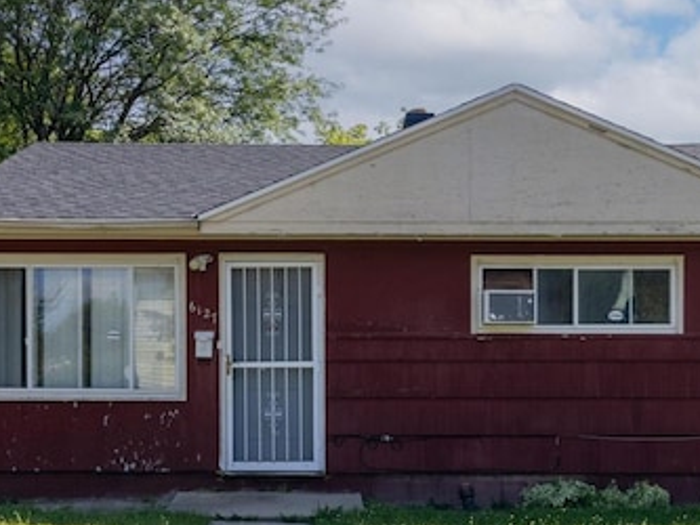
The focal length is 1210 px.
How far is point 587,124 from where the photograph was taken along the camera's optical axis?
1083 cm

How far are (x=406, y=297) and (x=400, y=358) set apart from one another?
56 centimetres

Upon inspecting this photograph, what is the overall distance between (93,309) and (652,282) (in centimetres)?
514

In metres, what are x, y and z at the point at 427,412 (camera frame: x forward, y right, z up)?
(10.92, 0.70, -1.36)

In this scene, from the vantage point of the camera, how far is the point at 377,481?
10.9 metres

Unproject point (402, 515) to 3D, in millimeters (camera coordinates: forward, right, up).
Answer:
(9755, 425, -2055)

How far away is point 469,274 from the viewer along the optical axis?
11.0 meters

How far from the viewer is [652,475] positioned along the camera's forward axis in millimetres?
11014

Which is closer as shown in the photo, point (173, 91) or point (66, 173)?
point (66, 173)

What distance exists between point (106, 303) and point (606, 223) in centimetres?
457

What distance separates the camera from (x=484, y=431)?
10.9 meters

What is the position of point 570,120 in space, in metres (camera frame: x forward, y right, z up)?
(10.84, 1.97, 1.27)

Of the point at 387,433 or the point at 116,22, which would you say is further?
the point at 116,22

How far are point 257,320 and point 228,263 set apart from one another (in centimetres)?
59

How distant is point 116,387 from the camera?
10944mm

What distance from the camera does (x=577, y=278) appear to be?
1108cm

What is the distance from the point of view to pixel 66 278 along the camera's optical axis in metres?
11.0

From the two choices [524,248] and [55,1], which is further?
[55,1]

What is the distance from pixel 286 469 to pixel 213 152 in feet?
14.4

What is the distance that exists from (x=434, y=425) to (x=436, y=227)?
180 centimetres

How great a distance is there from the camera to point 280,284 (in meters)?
11.1
